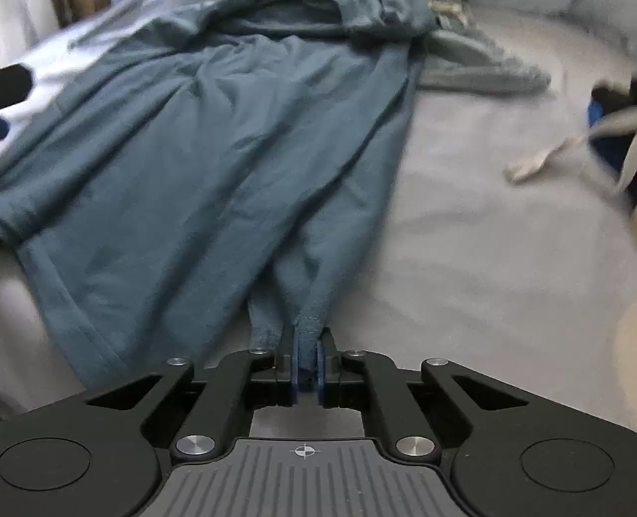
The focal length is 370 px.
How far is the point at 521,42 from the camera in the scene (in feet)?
1.49

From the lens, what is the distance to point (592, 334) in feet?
0.51

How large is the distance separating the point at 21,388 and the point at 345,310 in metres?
0.18

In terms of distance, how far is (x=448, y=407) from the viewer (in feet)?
0.24

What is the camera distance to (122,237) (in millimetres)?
190

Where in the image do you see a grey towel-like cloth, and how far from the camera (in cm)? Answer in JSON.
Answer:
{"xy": [480, 67], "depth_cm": 30.8}

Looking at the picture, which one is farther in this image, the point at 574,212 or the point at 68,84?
the point at 68,84

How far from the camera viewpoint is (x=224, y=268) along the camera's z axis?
0.17 metres

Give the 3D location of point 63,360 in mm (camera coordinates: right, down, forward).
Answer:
(-126, 52, 150)

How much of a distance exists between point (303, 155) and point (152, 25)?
1.054 feet

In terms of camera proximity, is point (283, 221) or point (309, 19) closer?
point (283, 221)

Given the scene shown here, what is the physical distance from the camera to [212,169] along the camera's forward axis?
0.21 meters

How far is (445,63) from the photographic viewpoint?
0.32 m

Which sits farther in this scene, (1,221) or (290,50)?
(290,50)

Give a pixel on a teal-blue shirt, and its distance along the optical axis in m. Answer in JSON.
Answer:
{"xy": [221, 137], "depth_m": 0.233}

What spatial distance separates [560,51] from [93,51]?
2.494 feet

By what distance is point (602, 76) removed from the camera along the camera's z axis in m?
0.40

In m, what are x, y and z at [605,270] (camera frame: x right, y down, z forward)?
(0.175, 0.008, 0.179)

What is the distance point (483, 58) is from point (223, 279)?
351 millimetres
